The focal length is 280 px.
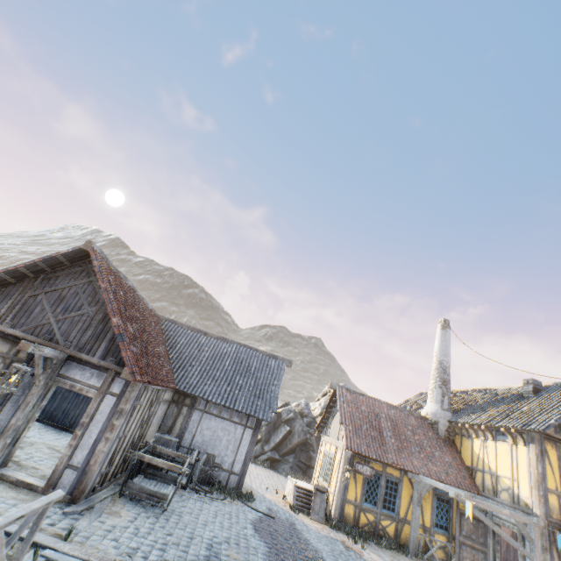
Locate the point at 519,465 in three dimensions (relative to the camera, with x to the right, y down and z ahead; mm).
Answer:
(9893, 7642, 11617)

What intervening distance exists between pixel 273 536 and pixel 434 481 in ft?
23.7

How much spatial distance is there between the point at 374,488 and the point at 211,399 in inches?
329

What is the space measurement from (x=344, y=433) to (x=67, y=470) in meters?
10.8

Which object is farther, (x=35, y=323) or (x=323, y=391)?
(x=323, y=391)

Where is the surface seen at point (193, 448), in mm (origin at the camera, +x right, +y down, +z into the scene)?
(-3639, 7004, 11703)

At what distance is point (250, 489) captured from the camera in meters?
12.9

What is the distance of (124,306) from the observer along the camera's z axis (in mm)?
8898

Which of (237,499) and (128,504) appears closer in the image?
(128,504)

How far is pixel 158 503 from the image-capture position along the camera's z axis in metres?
7.95

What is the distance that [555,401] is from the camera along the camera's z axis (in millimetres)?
12375

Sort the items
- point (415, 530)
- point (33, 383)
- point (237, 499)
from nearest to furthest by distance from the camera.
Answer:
1. point (33, 383)
2. point (237, 499)
3. point (415, 530)

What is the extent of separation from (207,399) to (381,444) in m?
8.65

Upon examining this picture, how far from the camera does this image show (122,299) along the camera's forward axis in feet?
29.9

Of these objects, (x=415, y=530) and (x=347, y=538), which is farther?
(x=415, y=530)

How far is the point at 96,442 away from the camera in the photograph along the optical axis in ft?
23.5

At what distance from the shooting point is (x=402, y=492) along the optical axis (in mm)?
12680

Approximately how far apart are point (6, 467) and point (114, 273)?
567 cm

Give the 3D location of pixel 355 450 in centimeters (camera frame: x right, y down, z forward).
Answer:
(340, 771, 1274)

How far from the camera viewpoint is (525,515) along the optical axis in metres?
10.4

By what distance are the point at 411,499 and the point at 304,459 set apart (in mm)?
8952

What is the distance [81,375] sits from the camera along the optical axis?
774 cm

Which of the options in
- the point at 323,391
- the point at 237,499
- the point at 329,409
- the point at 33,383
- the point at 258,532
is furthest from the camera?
the point at 323,391
